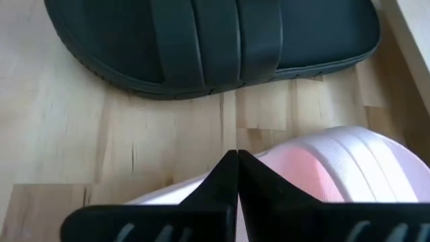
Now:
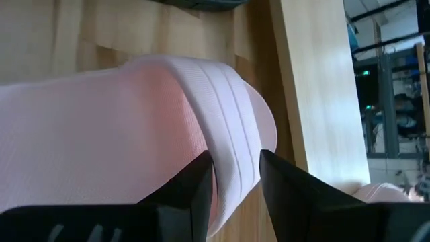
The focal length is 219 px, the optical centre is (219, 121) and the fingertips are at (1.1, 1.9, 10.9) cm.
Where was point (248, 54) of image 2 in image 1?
[379, 100]
